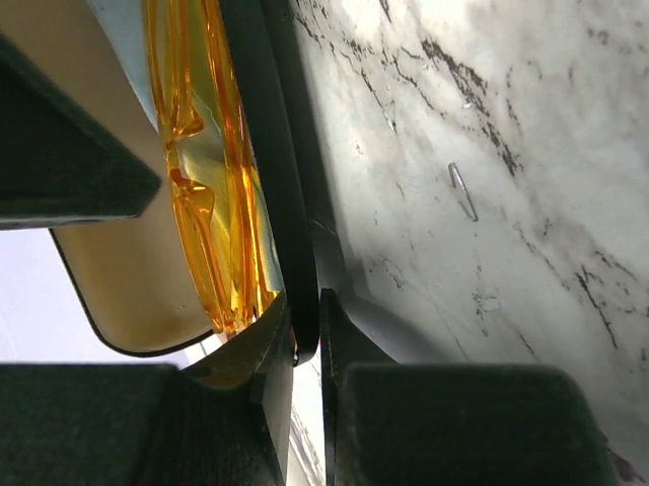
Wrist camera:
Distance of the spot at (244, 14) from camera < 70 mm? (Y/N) N
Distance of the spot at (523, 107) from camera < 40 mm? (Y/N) N
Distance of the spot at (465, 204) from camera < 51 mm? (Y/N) N
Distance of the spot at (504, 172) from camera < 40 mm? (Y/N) N
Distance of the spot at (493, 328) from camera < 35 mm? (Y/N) N
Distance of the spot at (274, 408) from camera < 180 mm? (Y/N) Y
